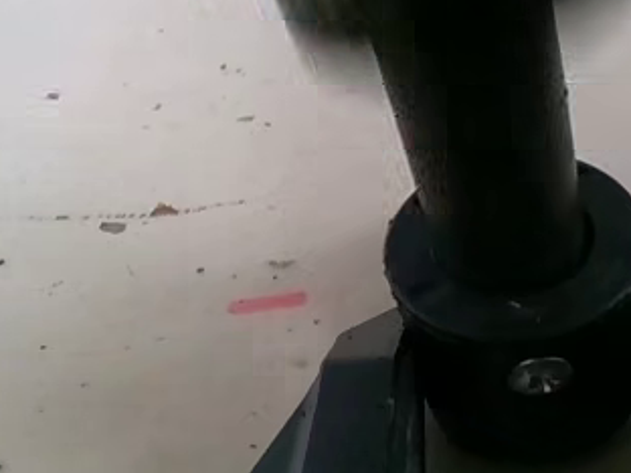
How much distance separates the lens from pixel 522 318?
7.3 centimetres

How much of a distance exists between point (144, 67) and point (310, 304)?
6.7 cm

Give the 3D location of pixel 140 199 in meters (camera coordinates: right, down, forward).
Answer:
(-0.027, -0.006, 0.131)

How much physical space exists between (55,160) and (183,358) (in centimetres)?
5.0

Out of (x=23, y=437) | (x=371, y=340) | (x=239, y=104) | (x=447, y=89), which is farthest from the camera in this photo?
(x=239, y=104)

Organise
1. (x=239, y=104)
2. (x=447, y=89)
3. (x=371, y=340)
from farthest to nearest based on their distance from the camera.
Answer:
1. (x=239, y=104)
2. (x=371, y=340)
3. (x=447, y=89)

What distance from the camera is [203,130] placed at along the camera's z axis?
0.459ft

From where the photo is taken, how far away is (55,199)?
5.34 inches

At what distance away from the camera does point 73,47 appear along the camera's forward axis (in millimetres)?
163

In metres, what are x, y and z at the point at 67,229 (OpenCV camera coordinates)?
(-0.038, -0.001, 0.130)

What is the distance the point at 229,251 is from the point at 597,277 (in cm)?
6.1

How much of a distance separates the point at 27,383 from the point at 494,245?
0.070 meters

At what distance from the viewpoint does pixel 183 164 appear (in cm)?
13.5

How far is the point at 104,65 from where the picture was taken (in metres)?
0.158

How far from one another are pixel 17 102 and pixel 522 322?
115mm

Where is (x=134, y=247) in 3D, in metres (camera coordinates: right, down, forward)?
(-0.027, 0.002, 0.125)

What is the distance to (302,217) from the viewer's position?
122 mm

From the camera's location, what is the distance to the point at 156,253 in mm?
123

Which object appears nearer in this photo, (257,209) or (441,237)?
(441,237)

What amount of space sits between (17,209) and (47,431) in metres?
0.043

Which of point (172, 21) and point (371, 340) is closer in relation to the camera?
point (371, 340)

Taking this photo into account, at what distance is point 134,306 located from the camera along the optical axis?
0.386ft

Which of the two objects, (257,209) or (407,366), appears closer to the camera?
(407,366)
